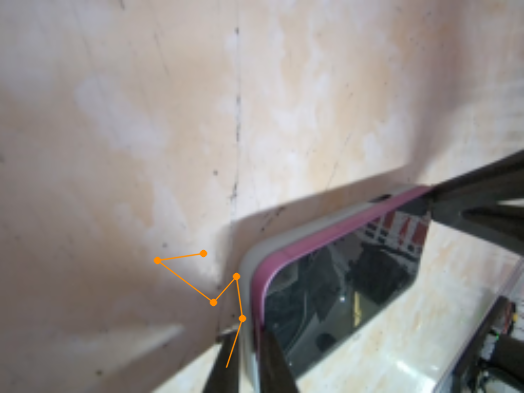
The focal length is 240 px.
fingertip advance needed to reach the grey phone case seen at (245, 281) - 0.011 m
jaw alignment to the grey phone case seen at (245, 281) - left 0.001 m, up 0.022 m
